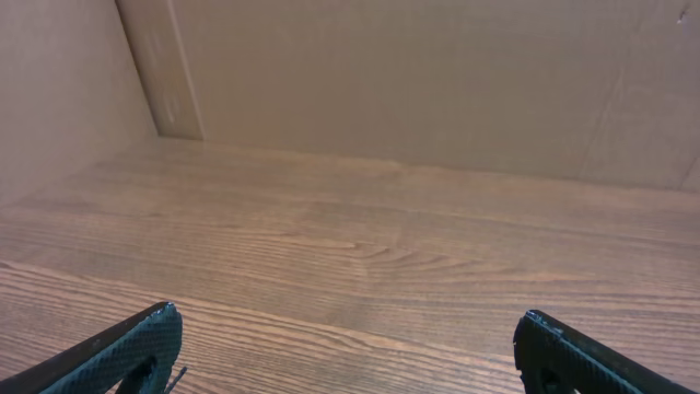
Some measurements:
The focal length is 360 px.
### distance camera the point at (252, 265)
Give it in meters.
about 0.374 meters

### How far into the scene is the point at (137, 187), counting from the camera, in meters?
about 0.524 meters

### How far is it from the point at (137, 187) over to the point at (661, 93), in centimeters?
about 75.4 centimeters

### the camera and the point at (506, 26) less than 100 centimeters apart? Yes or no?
yes

